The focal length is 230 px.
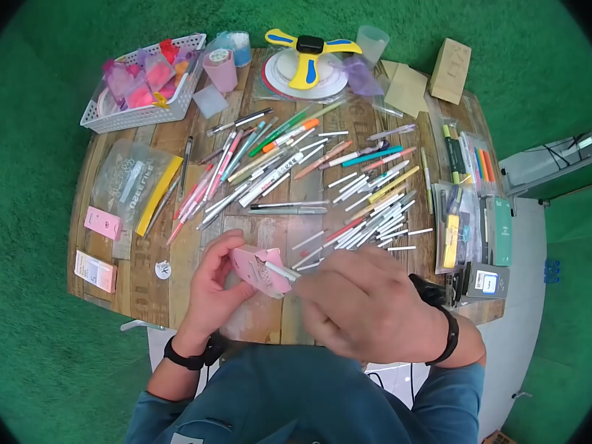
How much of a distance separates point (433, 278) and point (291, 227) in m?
0.304

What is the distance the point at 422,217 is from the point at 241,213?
35.5 cm

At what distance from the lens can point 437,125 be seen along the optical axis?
45.3 centimetres

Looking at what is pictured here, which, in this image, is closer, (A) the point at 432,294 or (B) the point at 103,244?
(A) the point at 432,294

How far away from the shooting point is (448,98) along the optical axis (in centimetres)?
44.1

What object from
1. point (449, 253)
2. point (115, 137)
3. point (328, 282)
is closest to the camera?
point (328, 282)

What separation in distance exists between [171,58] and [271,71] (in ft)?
0.908

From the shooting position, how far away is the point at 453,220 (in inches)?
14.63

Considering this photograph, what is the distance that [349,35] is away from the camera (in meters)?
0.418

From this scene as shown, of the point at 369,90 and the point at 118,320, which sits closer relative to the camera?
the point at 369,90

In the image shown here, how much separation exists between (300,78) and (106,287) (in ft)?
1.933

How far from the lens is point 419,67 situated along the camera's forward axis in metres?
0.475

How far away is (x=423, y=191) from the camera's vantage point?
1.385ft

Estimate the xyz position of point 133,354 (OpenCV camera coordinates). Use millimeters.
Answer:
(-802, 655, 768)

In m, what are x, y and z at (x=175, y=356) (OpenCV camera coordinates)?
(-0.182, 0.205, 0.267)

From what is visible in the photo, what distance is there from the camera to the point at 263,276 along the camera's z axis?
0.247 m

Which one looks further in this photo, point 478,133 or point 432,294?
point 478,133

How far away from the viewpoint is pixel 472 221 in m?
0.364

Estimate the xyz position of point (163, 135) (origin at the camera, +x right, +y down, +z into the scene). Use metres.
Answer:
(-0.301, -0.200, 0.429)

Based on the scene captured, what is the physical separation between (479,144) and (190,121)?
726mm

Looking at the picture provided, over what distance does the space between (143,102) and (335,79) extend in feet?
1.497

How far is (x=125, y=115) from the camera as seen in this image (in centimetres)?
37.2

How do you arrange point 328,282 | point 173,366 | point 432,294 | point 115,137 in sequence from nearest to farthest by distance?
point 328,282 < point 432,294 < point 173,366 < point 115,137
